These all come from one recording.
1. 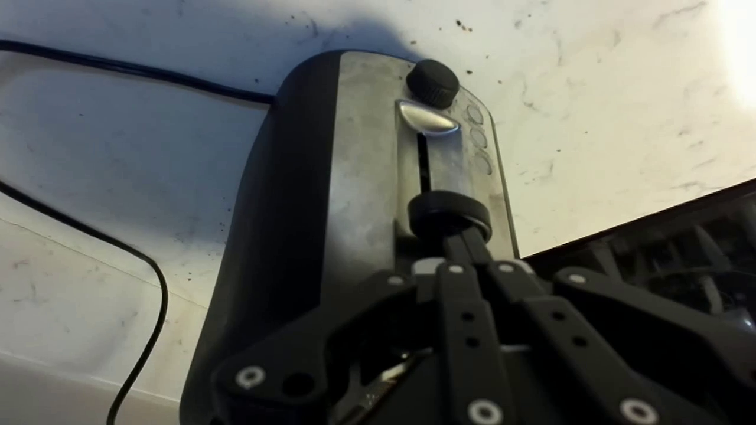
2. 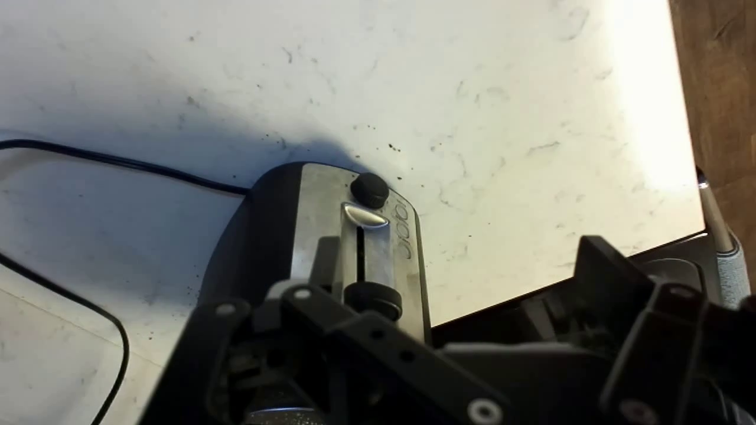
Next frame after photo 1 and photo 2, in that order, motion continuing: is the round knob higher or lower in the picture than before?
Lower.

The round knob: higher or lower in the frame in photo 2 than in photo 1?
Lower.

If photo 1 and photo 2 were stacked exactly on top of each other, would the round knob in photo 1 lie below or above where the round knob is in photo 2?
Above.

